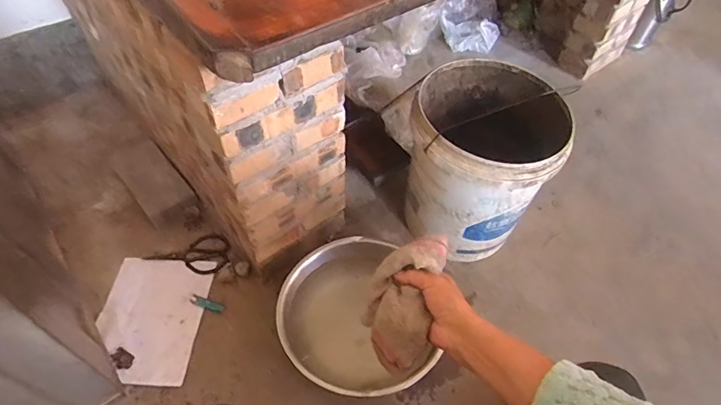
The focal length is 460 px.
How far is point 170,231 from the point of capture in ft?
3.441

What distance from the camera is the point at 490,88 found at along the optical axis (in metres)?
0.976

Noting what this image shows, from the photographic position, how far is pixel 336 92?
2.580 feet

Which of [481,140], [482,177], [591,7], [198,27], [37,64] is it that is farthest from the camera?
[591,7]

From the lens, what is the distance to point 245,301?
0.959 metres

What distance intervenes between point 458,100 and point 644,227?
64.0 centimetres

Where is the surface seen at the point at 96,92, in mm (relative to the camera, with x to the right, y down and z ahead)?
(-721, -302, 1293)

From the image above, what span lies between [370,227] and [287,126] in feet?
1.420

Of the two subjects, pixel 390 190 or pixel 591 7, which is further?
pixel 591 7

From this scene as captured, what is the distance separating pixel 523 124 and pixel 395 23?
721mm

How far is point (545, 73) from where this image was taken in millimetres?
1582

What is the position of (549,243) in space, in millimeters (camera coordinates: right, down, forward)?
(464, 100, 1112)

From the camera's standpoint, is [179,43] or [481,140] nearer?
[179,43]

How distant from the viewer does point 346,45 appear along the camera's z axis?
146.6cm

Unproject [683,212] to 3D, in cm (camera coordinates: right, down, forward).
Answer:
(86.1, 2.6, 119.3)

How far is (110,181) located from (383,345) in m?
0.893

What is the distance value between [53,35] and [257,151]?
2.648ft

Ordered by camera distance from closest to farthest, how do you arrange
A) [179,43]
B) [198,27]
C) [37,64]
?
[198,27]
[179,43]
[37,64]

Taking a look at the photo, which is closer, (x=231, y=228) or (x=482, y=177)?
(x=482, y=177)

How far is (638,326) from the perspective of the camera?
106.9 cm

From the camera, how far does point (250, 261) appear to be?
0.994m

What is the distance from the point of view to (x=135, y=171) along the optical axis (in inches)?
41.69

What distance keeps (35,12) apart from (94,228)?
21.55 inches
